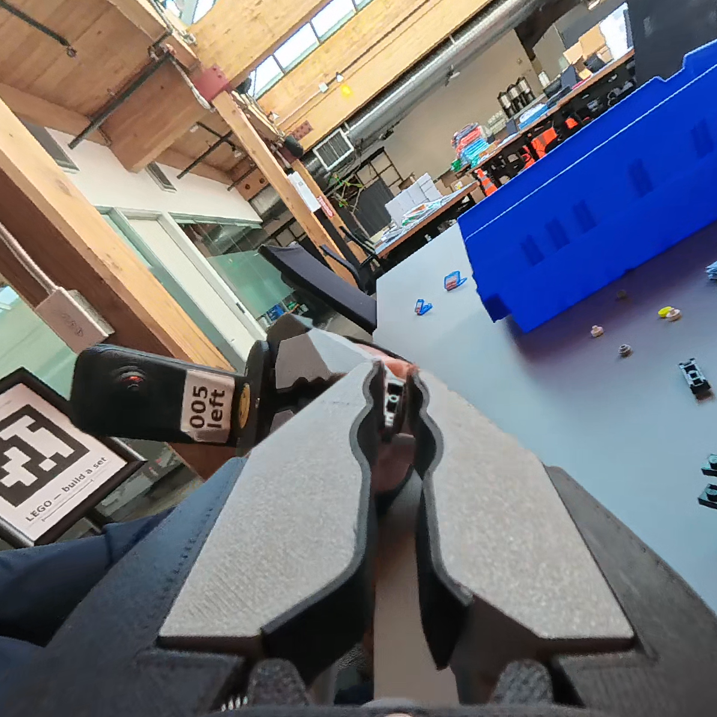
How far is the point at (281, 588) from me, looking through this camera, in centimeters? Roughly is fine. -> Approx. 7 centimeters.
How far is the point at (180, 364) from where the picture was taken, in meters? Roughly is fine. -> Approx. 0.27 meters.
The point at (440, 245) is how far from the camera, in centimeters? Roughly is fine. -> Approx. 157 centimeters.
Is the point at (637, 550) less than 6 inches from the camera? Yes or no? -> Yes.
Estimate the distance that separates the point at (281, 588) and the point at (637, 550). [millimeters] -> Approx. 56 millimeters.
